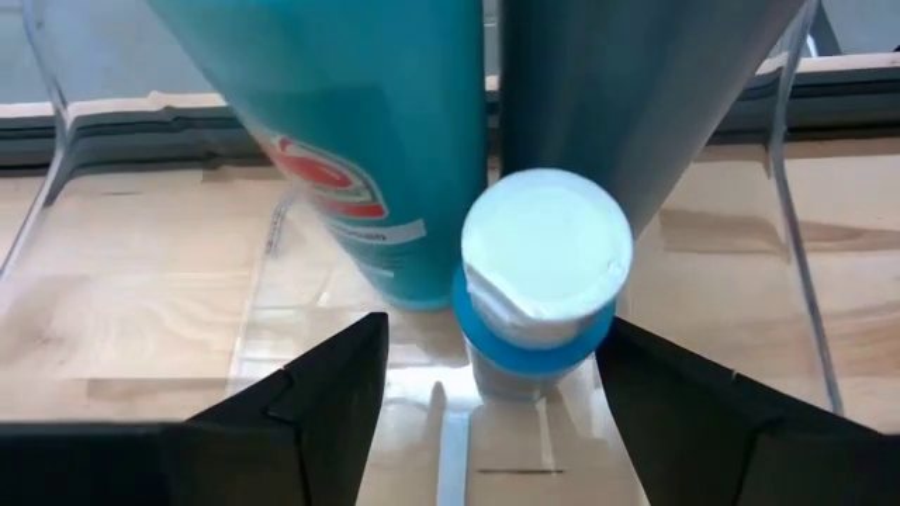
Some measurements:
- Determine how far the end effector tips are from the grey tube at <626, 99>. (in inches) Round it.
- 2 in
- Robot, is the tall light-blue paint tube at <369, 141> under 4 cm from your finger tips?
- no
